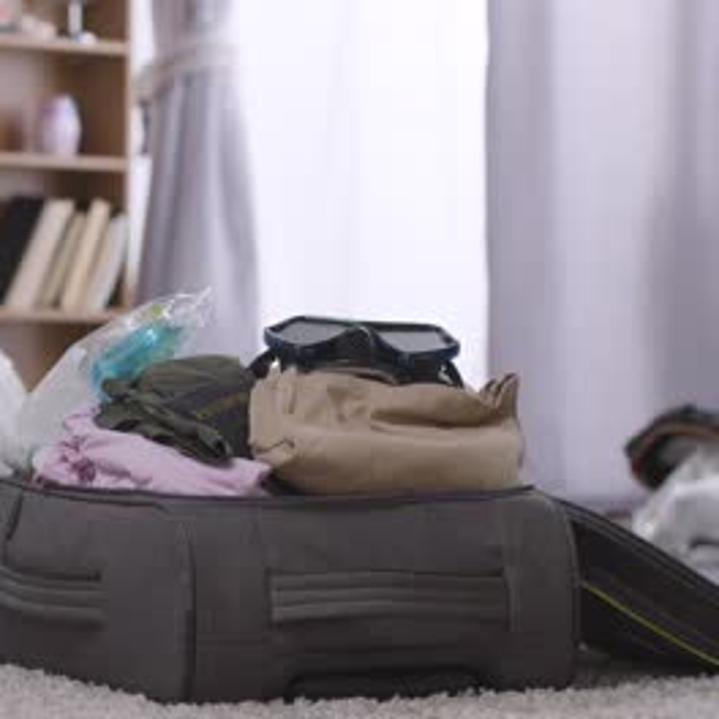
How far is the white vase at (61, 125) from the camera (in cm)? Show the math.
Edges: (60, 92), (59, 156)
Physical span: about 15.2 cm
Apparent span = sqrt((60 - 59)^2 + (156 - 92)^2) = 64 px
Focal length: about 2060 px
Distance = focal length * physical span / apparent span = 2060 * 15.2 / 64 = 489.2 cm
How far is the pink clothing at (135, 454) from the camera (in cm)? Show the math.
Edges: (38, 451), (269, 470)
Physical span: about 20.5 cm
Apparent span = sqrt((269 - 38)^2 + (470 - 451)^2) = 232 px
Distance = focal length * physical span / apparent span = 2060 * 20.5 / 232 = 182.0 cm
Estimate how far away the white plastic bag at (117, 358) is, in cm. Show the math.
Edges: (6, 450), (210, 301)
Physical span: about 24.9 cm
Apparent span = sqrt((210 - 6)^2 + (450 - 301)^2) = 253 px
Distance = focal length * physical span / apparent span = 2060 * 24.9 / 253 = 202.7 cm
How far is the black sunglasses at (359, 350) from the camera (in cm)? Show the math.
Edges: (264, 345), (458, 354)
Physical span: about 17.6 cm
Apparent span = sqrt((458 - 264)^2 + (354 - 345)^2) = 194 px
Distance = focal length * physical span / apparent span = 2060 * 17.6 / 194 = 186.9 cm
